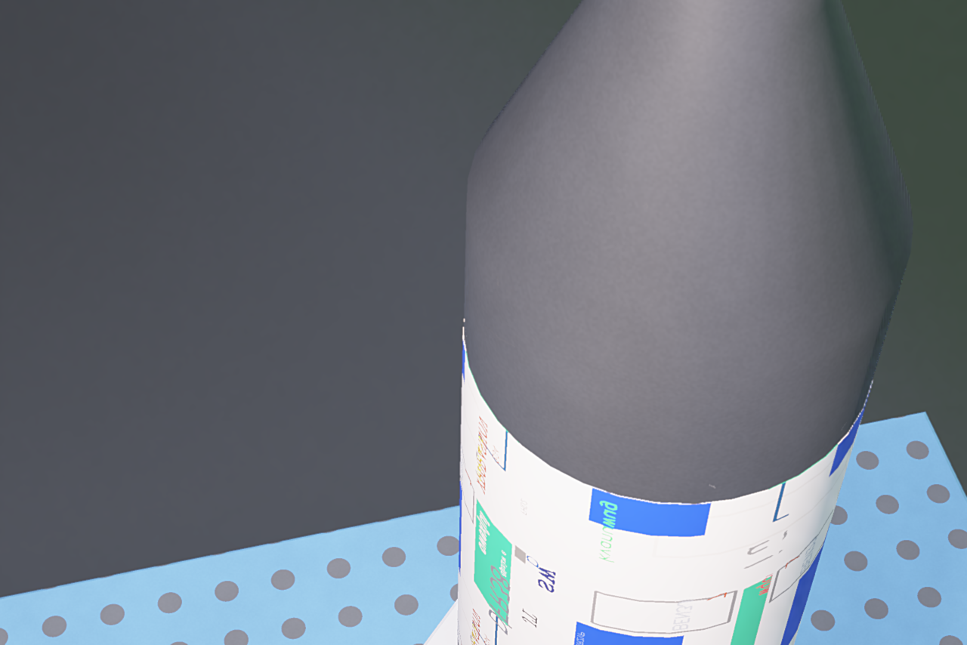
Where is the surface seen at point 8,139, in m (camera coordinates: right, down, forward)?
(-0.468, -0.181, 1.899)

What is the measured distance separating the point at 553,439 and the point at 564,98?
0.064m

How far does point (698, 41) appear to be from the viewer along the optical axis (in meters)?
0.279

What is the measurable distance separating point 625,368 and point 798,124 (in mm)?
48

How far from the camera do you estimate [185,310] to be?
1769 mm

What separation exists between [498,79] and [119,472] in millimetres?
587

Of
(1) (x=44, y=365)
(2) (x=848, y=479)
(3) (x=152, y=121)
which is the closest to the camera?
(2) (x=848, y=479)

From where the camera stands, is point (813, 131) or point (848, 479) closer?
point (813, 131)

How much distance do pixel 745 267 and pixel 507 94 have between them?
1671 millimetres

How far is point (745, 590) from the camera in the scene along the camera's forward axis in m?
0.362

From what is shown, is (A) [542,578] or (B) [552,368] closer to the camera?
(B) [552,368]

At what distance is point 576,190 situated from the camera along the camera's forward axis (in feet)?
0.980

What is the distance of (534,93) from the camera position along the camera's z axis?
12.17 inches

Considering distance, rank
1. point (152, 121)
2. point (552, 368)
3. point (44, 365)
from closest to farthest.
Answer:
point (552, 368), point (44, 365), point (152, 121)

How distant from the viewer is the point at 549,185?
303mm

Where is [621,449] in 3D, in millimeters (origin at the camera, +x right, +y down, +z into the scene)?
(23, 21, 323)

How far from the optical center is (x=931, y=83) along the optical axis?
1.975 meters

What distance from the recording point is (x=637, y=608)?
0.361 metres

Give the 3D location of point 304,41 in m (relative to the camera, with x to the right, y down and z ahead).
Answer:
(-0.185, -0.290, 1.994)

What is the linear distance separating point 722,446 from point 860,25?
1.775m

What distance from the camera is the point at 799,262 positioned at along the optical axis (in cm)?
29.8
